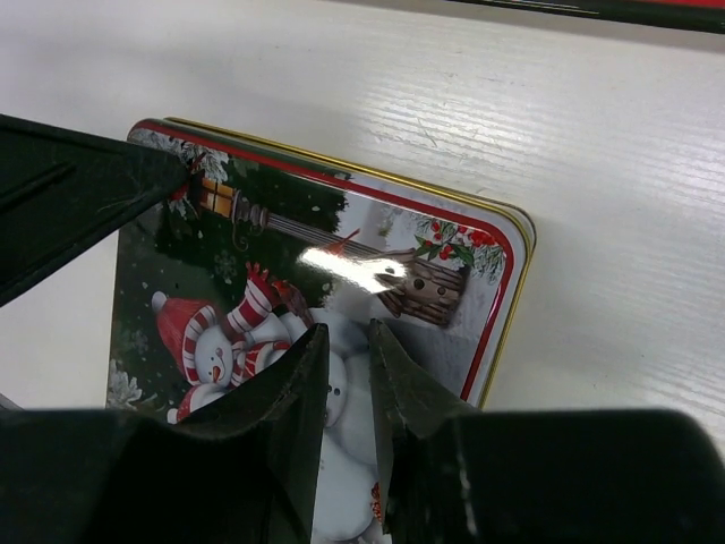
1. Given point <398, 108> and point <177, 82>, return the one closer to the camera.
point <398, 108>
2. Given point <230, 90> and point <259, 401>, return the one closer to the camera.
point <259, 401>
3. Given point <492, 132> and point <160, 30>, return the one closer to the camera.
point <492, 132>
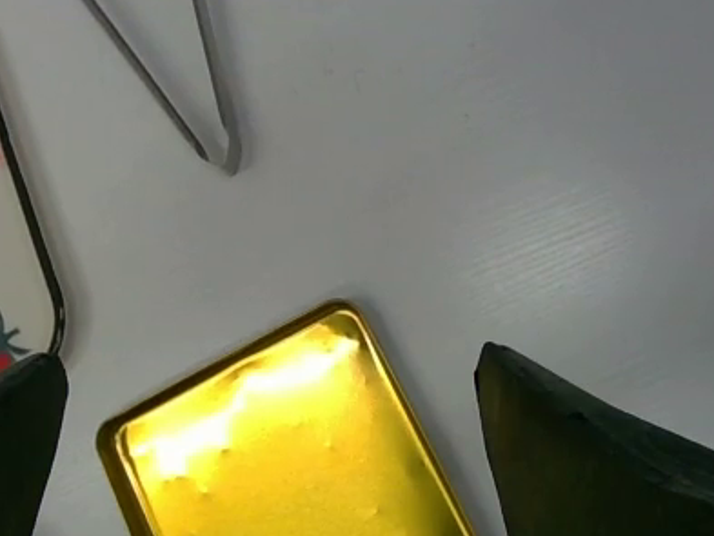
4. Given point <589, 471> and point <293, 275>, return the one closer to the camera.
point <589, 471>
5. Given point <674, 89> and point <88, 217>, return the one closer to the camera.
point <674, 89>
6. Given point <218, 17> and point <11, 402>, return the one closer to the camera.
point <11, 402>
